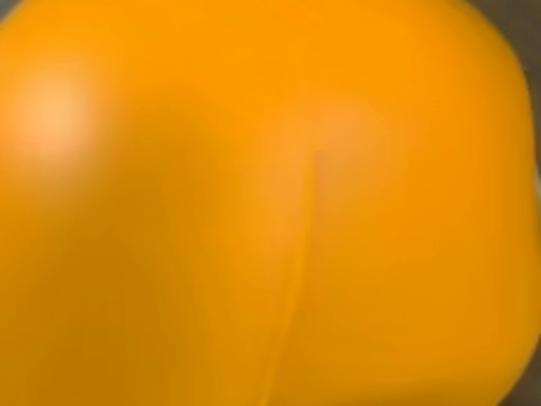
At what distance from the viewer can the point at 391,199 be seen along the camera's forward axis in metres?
0.07

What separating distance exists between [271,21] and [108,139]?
0.062 feet

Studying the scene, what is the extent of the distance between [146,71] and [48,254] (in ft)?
0.06

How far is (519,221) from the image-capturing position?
0.275 feet

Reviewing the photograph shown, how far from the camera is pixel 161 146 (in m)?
0.07

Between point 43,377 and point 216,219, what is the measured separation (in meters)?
0.02

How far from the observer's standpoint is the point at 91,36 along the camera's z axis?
0.07 m

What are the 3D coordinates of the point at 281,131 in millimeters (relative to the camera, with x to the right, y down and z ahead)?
(1, -6, 72)

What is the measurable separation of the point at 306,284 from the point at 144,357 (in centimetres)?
1.5

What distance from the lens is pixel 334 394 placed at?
2.87 inches

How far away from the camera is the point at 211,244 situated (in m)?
0.07

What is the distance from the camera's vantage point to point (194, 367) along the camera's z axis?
0.07 meters

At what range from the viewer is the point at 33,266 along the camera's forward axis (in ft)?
0.23

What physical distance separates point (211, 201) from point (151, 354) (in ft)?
0.05

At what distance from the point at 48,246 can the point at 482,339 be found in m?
0.04

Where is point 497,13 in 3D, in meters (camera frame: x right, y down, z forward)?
(0.113, -0.095, 0.446)

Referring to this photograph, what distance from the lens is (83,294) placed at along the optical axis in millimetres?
69

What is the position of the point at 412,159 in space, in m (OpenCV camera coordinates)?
(0.012, -0.004, 0.076)
